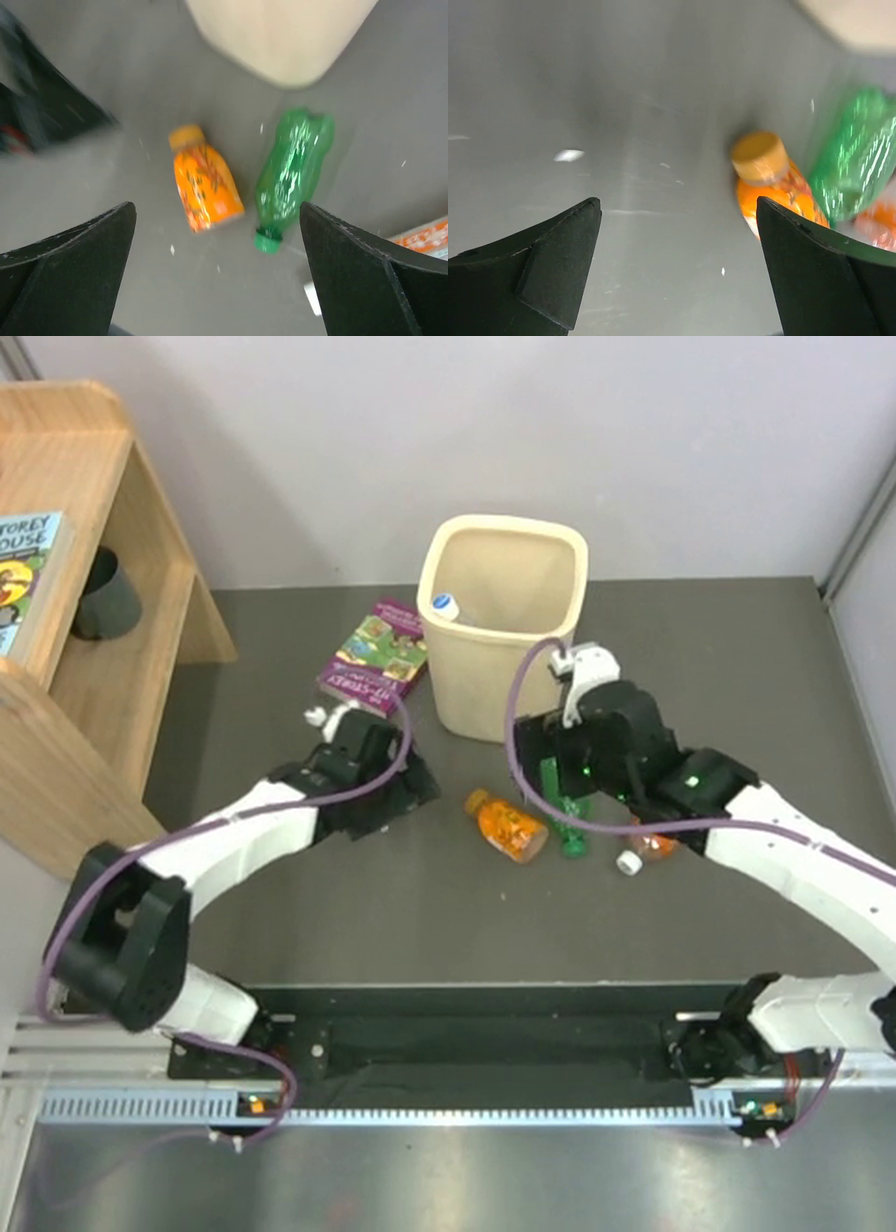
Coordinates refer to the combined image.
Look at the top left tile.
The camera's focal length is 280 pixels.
Input: find the forward offset of the bin at pixel (280,35) from the fingertips along the approach axis
Output: 0.142 meters
Input: Where is the orange bottle at pixel (206,183) left-right relative to the gripper fingers, and how far?
Output: 0.013 meters left
Input: For the bin at pixel (280,35), what's the left/right correction for the gripper?
Output: 0.049 meters right
